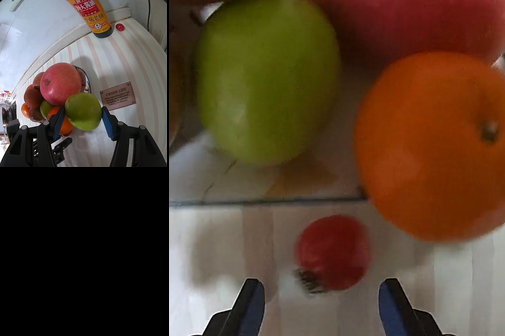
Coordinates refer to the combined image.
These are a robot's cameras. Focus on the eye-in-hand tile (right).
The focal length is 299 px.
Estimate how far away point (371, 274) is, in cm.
14.0
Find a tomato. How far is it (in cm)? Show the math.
Pixel: (333, 252)
Edges: (328, 216), (336, 290)
Size in pixels = √((336 − 328)² + (290 − 216)²) = 74 px
Real size ≈ 3.2 cm
Distance from the camera = focal length × real size ÷ size in pixels = 299 × 3.2 ÷ 74 = 12.9 cm
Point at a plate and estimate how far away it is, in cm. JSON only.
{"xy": [201, 196], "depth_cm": 12.4}
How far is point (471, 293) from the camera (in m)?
0.15
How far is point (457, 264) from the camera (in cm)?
15.0
